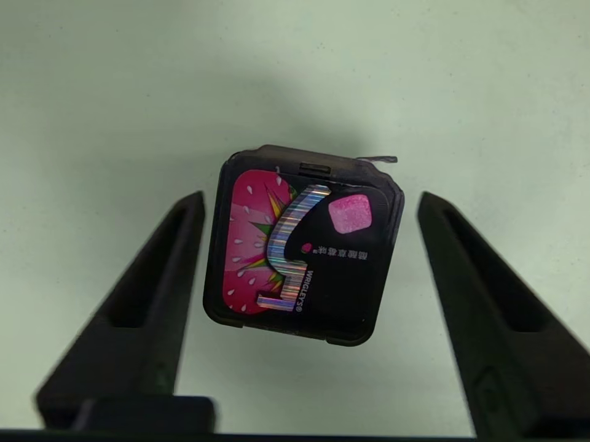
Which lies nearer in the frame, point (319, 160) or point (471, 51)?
point (319, 160)

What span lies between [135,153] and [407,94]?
115 millimetres

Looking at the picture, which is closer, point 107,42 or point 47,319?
point 107,42

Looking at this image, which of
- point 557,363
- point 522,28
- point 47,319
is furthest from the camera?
point 47,319

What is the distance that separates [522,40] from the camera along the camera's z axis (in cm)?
15.7

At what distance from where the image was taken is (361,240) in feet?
0.299

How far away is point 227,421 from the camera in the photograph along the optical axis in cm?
19.0

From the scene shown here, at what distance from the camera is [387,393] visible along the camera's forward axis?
186mm

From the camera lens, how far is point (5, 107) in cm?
16.5

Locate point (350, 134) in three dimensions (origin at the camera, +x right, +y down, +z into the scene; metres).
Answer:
(0.022, -0.035, 0.164)

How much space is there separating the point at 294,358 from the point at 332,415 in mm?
34

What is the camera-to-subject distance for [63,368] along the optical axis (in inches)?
2.47

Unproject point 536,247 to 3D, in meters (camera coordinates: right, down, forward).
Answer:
(0.101, 0.011, 0.172)

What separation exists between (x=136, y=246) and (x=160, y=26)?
9.3 centimetres

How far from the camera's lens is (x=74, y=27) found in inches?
6.24

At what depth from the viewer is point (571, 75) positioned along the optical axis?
0.521ft

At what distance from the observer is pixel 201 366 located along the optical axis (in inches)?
7.30

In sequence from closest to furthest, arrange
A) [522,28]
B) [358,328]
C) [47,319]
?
1. [358,328]
2. [522,28]
3. [47,319]

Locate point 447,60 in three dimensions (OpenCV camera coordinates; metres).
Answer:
(0.059, -0.063, 0.159)

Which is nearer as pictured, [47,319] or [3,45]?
[3,45]

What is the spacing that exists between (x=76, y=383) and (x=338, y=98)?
13.6 cm

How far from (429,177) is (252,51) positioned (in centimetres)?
8.8
